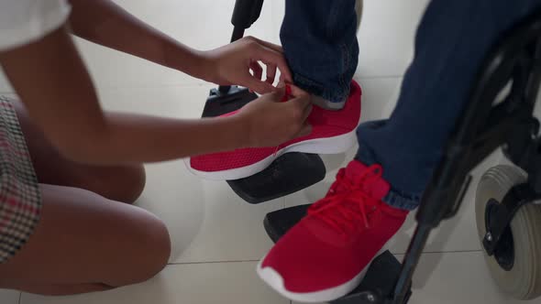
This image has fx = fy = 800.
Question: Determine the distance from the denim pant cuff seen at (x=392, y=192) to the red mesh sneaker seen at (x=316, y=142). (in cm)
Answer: About 24.2 centimeters.

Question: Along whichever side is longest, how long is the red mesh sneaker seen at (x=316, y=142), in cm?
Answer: About 26.8 centimeters.

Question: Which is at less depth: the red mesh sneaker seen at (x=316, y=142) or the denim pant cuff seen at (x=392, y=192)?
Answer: The denim pant cuff.

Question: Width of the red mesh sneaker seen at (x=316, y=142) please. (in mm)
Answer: About 105 millimeters.

